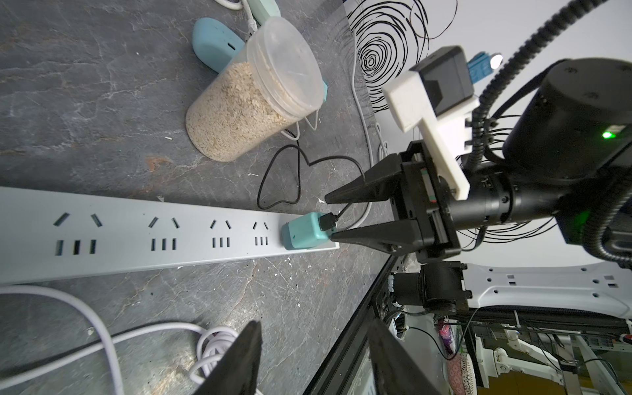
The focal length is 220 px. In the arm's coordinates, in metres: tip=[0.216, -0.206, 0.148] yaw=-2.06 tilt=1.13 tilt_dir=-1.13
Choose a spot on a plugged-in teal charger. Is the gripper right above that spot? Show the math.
Plugged-in teal charger: at (302, 234)
Going straight down, the gripper lands at: (175, 306)
Offset right in the picture ≈ 0.085 m
Offset up in the picture ≈ 0.060 m
Picture right, in the arm's axes = (cos(yaw), sin(yaw)) = (cos(-2.06), sin(-2.06)) = (-0.470, -0.883)
Picture up, in the arm's axes = (-sin(yaw), cos(yaw)) = (0.883, -0.470)
Move = offset right × picture right + offset up × picture up = 0.085 × (-0.470, -0.883) + 0.060 × (0.883, -0.470) = (0.013, -0.103) m
Goal = tip + move = (0.216, -0.206) + (0.013, -0.103) = (0.229, -0.309) m
Distance to move = √(0.013² + (-0.103)²) = 0.104 m
Lined up (within 0.02 m)? 0.104 ≥ 0.02, so no
